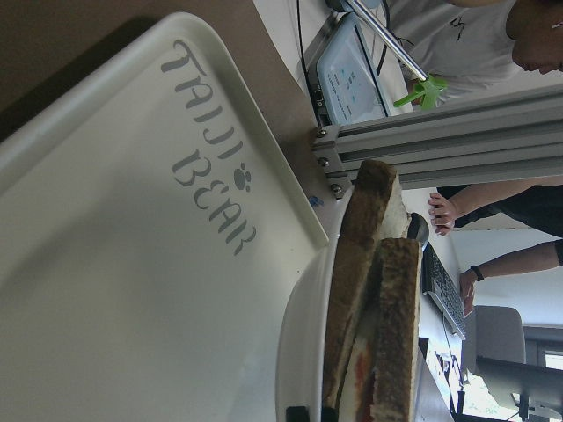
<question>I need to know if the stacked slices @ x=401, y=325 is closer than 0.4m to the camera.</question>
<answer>yes</answer>
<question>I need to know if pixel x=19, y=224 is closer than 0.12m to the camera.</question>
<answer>no</answer>
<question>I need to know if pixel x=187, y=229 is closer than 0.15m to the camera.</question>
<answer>no</answer>
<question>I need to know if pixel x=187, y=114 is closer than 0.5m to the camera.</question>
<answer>yes</answer>
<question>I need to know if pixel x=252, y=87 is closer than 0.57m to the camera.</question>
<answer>yes</answer>
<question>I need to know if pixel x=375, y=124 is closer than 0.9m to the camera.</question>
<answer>yes</answer>
